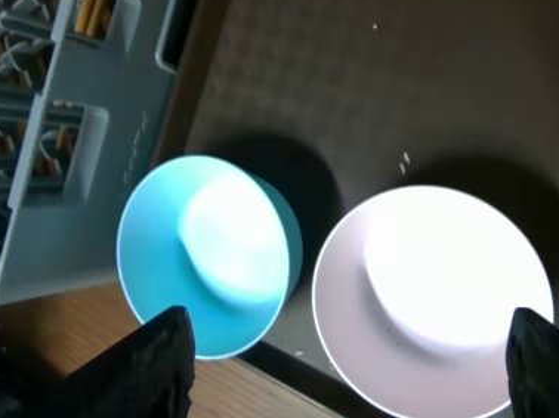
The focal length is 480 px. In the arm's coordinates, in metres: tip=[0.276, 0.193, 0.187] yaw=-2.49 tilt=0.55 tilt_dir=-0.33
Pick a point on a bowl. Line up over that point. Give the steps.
Bowl: at (209, 247)
Where the gripper would land: (450, 242)
Offset right in the picture ≈ -0.165 m
Offset up in the picture ≈ -0.011 m
Picture right, in the arm's axes = (cos(yaw), sin(yaw)) = (cos(-2.49), sin(-2.49)) = (-0.795, -0.606)
Picture up, in the arm's axes = (-sin(yaw), cos(yaw)) = (0.606, -0.795)
Move = offset right × picture right + offset up × picture up = -0.165 × (-0.795, -0.606) + (-0.011) × (0.606, -0.795) = (0.125, 0.109) m
Target = tip + move = (0.276, 0.193) + (0.125, 0.109) = (0.401, 0.302) m
Distance to move = √(0.125² + 0.109²) = 0.166 m
Lined up before the move (within 0.02 m)? 0.166 ≥ 0.02, so no
